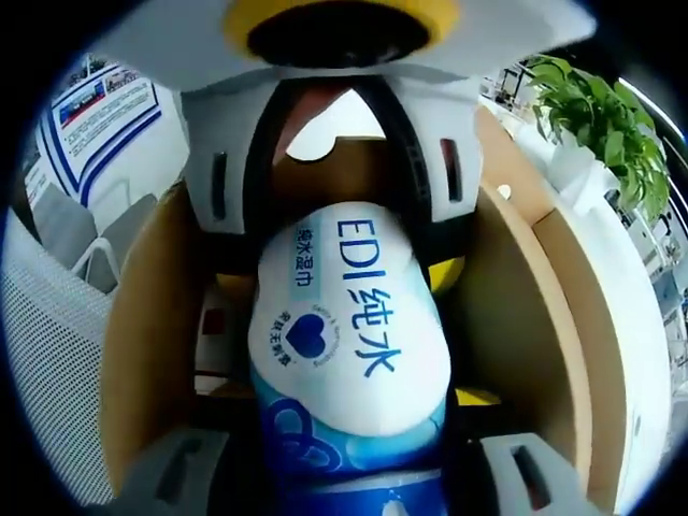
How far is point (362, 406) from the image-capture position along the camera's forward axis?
0.06 metres

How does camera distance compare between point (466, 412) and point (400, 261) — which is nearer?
point (466, 412)

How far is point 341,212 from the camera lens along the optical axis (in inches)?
4.14

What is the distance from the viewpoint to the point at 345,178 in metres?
0.11

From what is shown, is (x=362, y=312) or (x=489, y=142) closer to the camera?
(x=362, y=312)

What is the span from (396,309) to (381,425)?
0.04m

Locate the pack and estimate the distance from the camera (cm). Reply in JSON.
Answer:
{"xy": [348, 344], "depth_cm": 7.3}

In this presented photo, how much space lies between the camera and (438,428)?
0.06 m

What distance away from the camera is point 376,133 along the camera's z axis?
290 mm

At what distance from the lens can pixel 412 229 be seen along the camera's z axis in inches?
3.81

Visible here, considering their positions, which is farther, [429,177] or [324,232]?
[324,232]

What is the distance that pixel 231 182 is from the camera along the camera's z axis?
67 millimetres

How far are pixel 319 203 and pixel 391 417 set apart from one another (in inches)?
4.21

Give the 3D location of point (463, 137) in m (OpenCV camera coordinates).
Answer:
(0.039, -0.050, 0.063)

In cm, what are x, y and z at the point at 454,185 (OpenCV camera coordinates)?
(4.0, -3.7, 7.9)

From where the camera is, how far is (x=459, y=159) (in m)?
0.07

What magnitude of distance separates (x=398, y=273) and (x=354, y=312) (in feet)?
0.08
